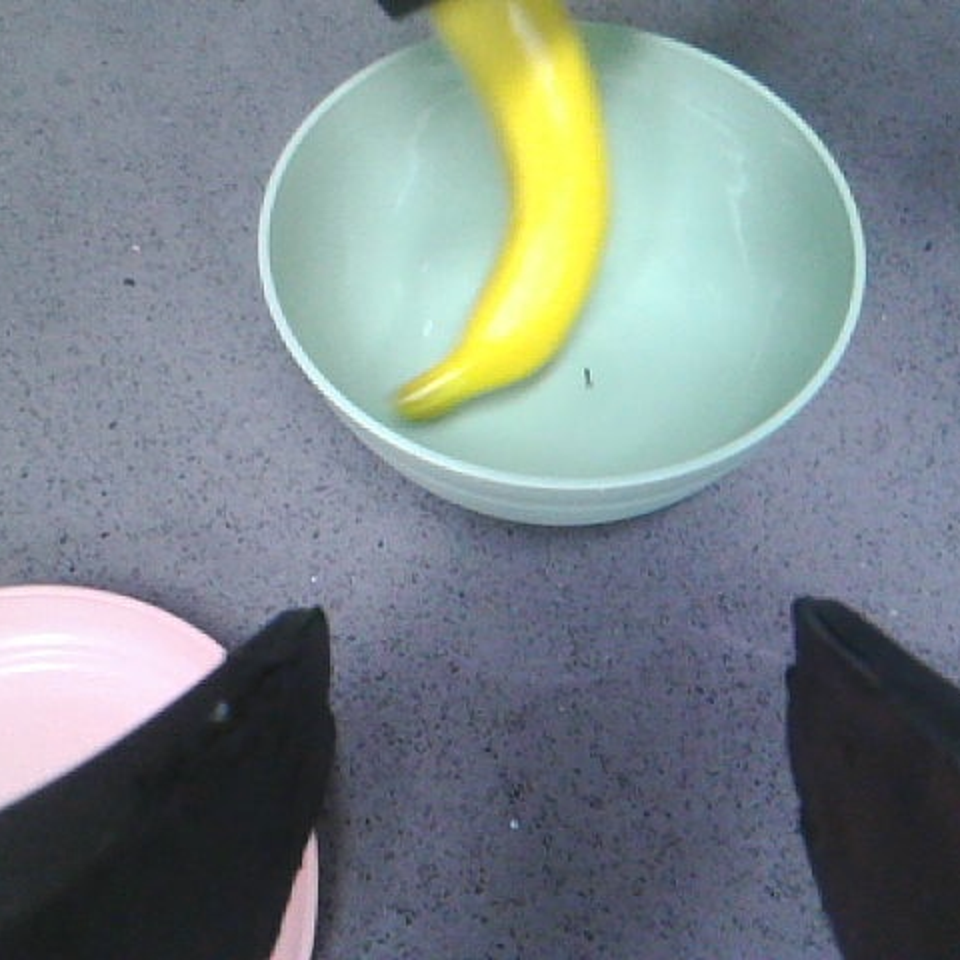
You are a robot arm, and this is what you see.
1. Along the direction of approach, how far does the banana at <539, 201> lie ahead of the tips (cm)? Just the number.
25.7
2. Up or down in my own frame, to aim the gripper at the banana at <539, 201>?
up
